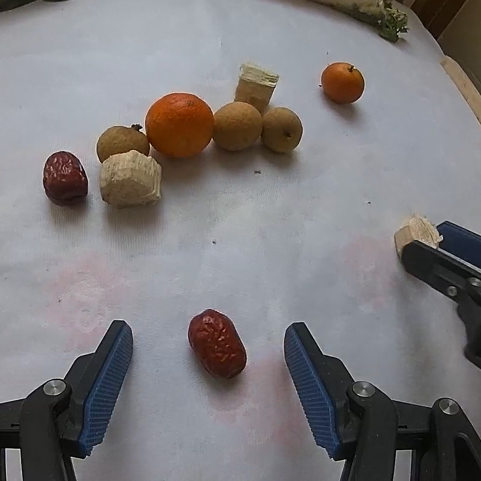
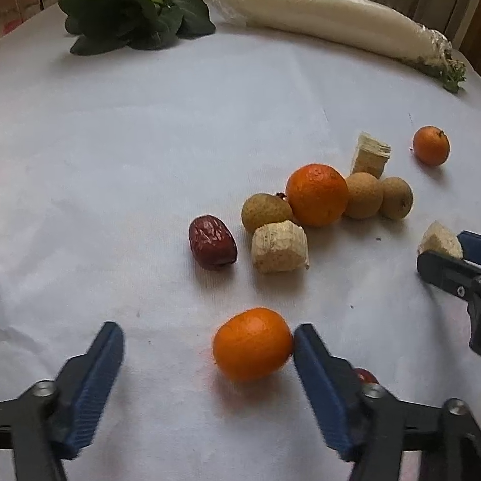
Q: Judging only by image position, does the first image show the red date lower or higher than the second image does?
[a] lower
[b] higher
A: a
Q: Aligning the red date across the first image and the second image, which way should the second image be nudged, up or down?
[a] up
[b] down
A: b
